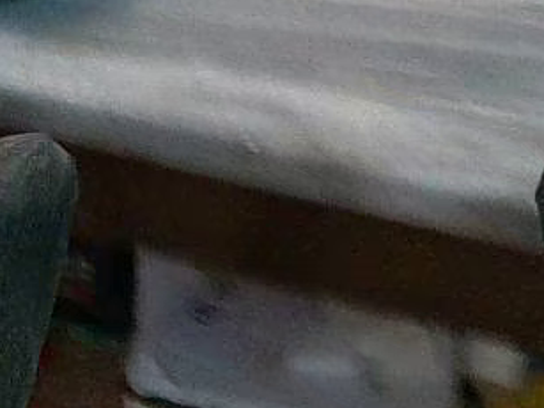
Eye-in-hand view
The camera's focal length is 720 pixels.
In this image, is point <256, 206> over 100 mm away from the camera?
Yes.
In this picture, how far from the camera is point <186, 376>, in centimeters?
About 69.7 cm.
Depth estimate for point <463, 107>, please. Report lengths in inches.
About 8.9 in.
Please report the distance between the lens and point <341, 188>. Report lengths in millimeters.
About 194 mm.
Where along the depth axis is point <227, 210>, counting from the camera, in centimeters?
About 20.2 cm.
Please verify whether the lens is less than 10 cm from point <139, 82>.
No.
